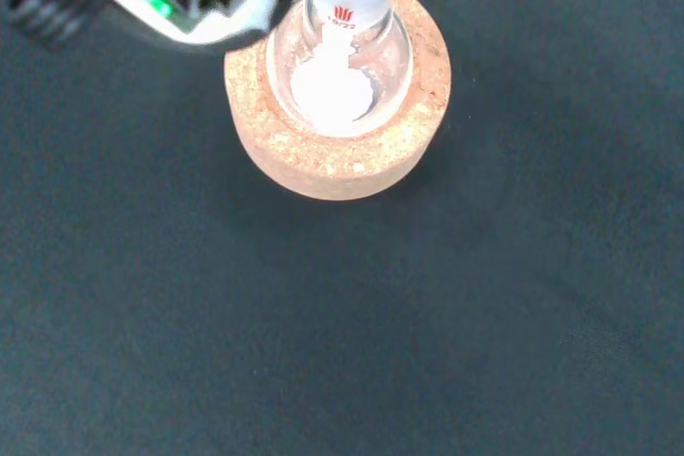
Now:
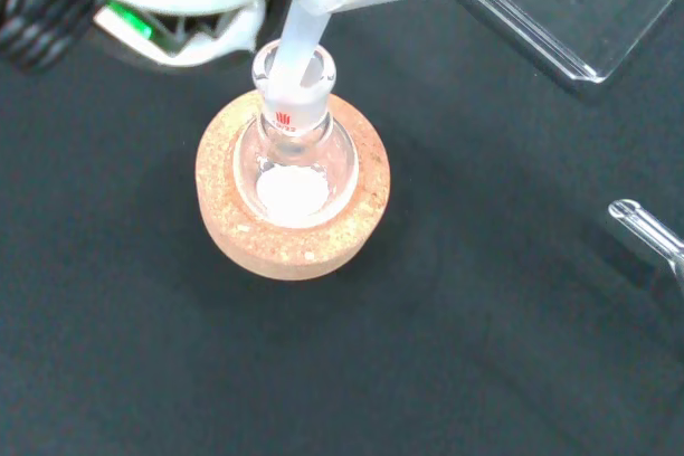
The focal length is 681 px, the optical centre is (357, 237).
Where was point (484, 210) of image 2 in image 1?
[562, 112]
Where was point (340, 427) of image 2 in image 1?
[401, 362]
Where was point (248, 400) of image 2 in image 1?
[297, 334]
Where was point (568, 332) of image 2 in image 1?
[664, 250]
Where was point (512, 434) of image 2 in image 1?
[600, 367]
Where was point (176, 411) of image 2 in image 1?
[217, 347]
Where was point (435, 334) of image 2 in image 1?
[507, 257]
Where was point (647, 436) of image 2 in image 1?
out of view
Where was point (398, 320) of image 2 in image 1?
[463, 242]
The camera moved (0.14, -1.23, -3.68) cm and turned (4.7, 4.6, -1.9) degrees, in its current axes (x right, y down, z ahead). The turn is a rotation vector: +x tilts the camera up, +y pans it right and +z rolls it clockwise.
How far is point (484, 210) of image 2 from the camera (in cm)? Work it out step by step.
Same point in image 1: (562, 112)
Lens distortion: small
Without the rotation = (562, 112) rotated by (-4.7, -4.6, 1.9) degrees = (505, 177)
Parallax in y = 177 − 210 = -33 px
Pixels from centre = 177 − 237 = -60 px
Depth = (focal length × move down − pixels from centre × move ahead) / parallax = (681 × (-1.23) − (-60) × (-3.68)) / (-33) = (-837.63 − 220.8) / (-33) = -1058.43 / (-33) = 32.1 cm
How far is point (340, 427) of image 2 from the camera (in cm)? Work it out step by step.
Same point in image 1: (401, 362)
Lens distortion: small
Without the rotation = (401, 362) rotated by (-4.7, -4.6, 1.9) degrees = (341, 421)
Parallax in y = 421 − 427 = -6 px, too small to triangulate
Depth ≈ 28.1 cm
